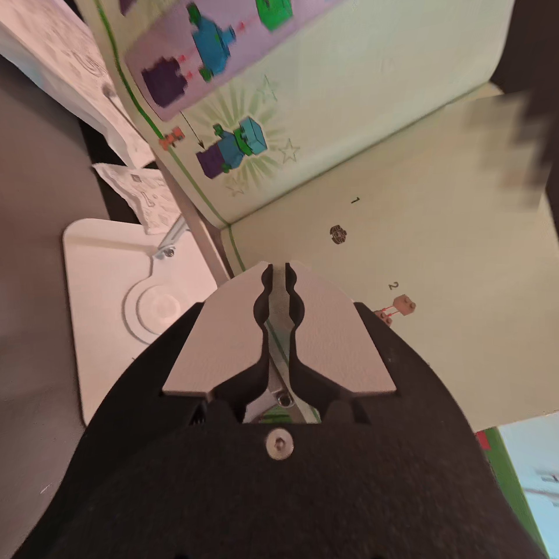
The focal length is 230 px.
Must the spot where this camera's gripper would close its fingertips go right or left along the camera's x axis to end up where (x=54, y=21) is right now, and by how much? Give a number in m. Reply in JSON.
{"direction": "left", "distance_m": 0.262}

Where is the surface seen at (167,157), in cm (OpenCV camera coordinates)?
(-6.9, -7.5, 14.3)

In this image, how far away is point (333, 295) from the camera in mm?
100

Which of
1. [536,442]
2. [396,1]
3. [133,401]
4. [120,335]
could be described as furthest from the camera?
[536,442]

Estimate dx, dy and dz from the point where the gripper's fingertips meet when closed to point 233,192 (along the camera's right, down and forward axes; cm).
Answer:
(-2.9, -4.7, 0.5)

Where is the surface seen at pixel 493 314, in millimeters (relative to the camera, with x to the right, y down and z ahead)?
(127, 21, 140)

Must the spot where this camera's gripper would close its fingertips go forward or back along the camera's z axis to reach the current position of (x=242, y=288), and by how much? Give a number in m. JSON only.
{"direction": "back", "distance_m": 0.040}

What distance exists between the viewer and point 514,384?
0.472ft

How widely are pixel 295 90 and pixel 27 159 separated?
0.947 ft

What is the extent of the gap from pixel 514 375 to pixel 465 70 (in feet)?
0.58

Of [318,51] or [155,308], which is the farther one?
[155,308]

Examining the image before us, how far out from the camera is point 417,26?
11.8 cm

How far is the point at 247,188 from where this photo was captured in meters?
0.15

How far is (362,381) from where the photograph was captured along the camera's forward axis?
66 millimetres

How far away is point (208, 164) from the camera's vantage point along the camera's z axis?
0.14m

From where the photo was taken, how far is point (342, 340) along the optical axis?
0.08 metres

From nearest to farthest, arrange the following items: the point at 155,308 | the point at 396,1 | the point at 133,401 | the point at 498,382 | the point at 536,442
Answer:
1. the point at 133,401
2. the point at 396,1
3. the point at 498,382
4. the point at 155,308
5. the point at 536,442

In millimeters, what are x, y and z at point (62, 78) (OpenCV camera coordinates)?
(-217, -201, 234)

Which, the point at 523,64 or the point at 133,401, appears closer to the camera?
the point at 133,401

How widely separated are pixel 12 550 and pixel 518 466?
5.53 meters

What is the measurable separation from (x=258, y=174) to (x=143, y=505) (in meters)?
0.15

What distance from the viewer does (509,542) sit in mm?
40

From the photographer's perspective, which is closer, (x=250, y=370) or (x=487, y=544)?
(x=487, y=544)

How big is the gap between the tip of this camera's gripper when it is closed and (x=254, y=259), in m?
0.02

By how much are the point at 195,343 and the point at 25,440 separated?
0.734ft

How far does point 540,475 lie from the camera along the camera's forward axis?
3.30 meters

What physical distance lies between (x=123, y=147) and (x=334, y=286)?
0.31m
